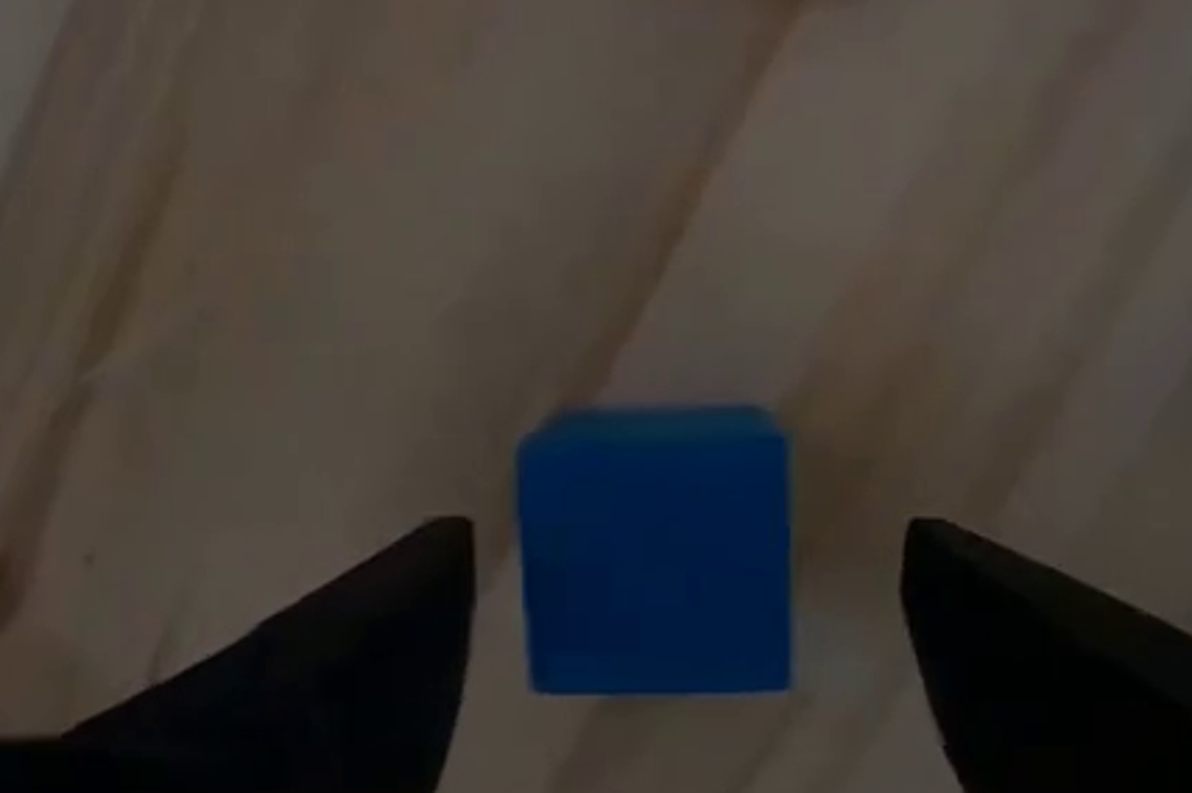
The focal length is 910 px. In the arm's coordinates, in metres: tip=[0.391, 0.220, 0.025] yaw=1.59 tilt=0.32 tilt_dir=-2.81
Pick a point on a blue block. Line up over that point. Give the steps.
Blue block: pixel (651, 484)
Spot straight below the gripper: (701, 565)
Error right in the picture ≈ -0.005 m
Error up in the picture ≈ 0.012 m
Picture right, in the arm's axes = (cos(yaw), sin(yaw)) = (cos(1.59), sin(1.59)) = (-0.019, 1.000)
Picture up, in the arm's axes = (-sin(yaw), cos(yaw)) = (-1.000, -0.019)
Move = error right × picture right + error up × picture up = -0.005 × (-0.019, 1.000) + 0.012 × (-1.000, -0.019) = (-0.012, -0.005) m
New position = tip + move = (0.391, 0.220) + (-0.012, -0.005) = (0.379, 0.215) m
Distance to move = √((-0.012)² + (-0.005)²) = 0.013 m
Lined up already (within 0.02 m)? 0.013 < 0.02, so yes
